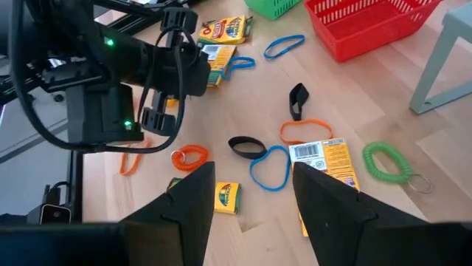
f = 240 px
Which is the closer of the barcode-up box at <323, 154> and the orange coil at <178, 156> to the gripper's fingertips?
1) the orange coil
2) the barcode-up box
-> 2)
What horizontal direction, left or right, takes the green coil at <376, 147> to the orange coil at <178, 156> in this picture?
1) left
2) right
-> 1)
